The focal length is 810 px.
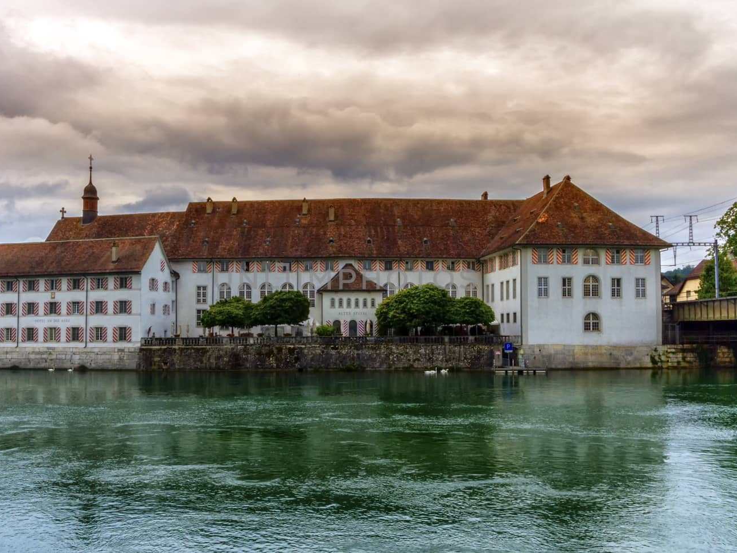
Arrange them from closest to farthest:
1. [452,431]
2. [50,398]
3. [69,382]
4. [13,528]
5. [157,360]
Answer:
[13,528], [452,431], [50,398], [69,382], [157,360]

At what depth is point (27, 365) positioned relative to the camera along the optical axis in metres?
59.1

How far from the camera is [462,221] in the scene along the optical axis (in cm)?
6791

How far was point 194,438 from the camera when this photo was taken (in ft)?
83.6

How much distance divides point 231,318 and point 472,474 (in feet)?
129

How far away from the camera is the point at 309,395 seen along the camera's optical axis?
127ft

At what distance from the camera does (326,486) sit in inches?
744

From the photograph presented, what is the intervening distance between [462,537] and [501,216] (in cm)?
5530

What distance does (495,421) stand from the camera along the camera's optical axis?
1158 inches

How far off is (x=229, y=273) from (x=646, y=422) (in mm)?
41535

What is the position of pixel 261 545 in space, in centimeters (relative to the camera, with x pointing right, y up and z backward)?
(-195, -490, -1466)

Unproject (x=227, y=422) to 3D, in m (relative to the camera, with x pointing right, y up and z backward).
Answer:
(-5.10, -5.29, -29.06)

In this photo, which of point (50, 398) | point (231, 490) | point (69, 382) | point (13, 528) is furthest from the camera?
point (69, 382)

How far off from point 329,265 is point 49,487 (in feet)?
150

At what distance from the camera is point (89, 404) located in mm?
35627

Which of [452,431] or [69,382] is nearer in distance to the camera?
[452,431]

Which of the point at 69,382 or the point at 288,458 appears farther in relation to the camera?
the point at 69,382

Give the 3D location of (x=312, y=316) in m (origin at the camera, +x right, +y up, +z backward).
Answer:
(-4.37, -3.11, -63.08)

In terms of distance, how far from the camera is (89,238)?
6618 centimetres

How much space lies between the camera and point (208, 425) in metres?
28.4

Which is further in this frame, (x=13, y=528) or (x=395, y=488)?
(x=395, y=488)

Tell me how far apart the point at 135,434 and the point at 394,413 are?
10160 mm

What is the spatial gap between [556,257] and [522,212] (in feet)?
34.1
